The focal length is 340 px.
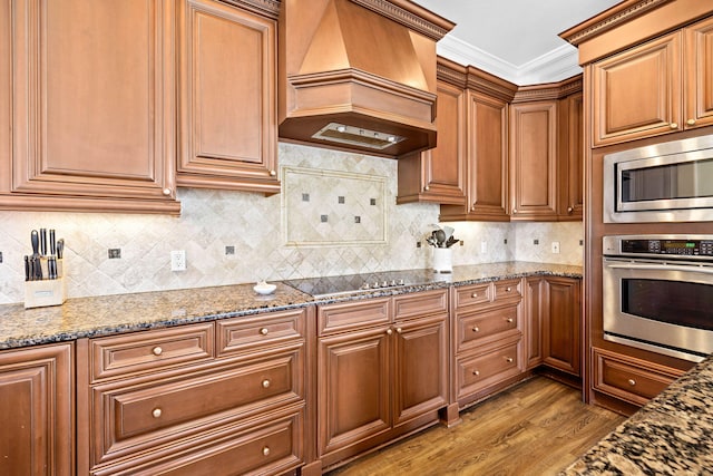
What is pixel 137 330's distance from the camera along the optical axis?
1.35 metres

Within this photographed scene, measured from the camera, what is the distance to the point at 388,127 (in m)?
2.13

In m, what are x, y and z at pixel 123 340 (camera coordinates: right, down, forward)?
(-0.90, 0.39, 1.32)

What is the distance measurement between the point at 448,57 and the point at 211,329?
9.88ft

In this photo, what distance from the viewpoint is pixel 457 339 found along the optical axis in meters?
2.38

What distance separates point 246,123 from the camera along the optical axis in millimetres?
1868

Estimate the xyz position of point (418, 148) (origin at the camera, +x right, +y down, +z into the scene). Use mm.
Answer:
(469, -676, 2617)

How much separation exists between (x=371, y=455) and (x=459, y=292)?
115 cm

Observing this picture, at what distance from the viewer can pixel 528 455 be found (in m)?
2.03

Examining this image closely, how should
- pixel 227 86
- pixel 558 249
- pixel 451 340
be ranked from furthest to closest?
pixel 558 249 → pixel 451 340 → pixel 227 86

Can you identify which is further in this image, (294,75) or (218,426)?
(294,75)

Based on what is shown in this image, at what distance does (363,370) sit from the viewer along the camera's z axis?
6.32 ft

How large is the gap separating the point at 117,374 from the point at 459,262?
2783mm

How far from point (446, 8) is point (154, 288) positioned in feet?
9.02

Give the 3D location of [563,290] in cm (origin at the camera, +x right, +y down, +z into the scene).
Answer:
(172, 44, 287)

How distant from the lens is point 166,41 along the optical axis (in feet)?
5.37

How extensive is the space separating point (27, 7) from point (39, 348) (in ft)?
4.32

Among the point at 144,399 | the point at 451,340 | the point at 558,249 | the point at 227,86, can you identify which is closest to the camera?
the point at 144,399

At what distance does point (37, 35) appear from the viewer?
4.53ft

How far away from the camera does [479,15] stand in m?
2.63

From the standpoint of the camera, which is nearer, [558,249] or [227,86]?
[227,86]

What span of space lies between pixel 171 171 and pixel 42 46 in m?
0.64

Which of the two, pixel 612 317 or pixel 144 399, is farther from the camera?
pixel 612 317
